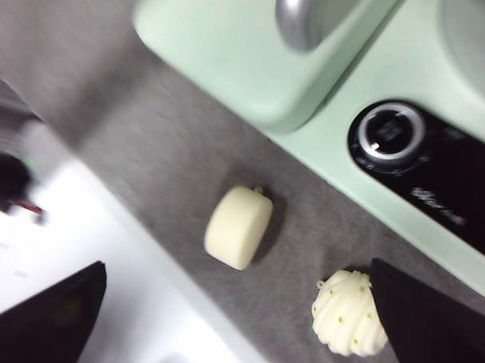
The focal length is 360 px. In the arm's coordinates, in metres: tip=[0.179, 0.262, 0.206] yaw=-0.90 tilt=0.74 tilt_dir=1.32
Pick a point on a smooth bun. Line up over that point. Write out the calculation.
Smooth bun: at (238, 225)
Spot straight below the gripper: (348, 266)
Offset right in the image ≈ -0.075 m
Offset up in the image ≈ 0.030 m
Image right, in the arm's axes = (cos(yaw), sin(yaw)) = (cos(-0.90), sin(-0.90)) = (0.622, -0.783)
Image up, in the arm's axes = (-sin(yaw), cos(yaw)) = (0.783, 0.622)
Move = offset right × image right + offset up × image up = -0.075 × (0.622, -0.783) + 0.030 × (0.783, 0.622) = (-0.023, 0.077) m
New position = tip + move = (0.179, 0.262) + (-0.023, 0.077) = (0.156, 0.339) m
Length of the move = √((-0.023)² + 0.077²) = 0.080 m
Lined up already (within 0.02 m)? 0.080 ≥ 0.02, so no
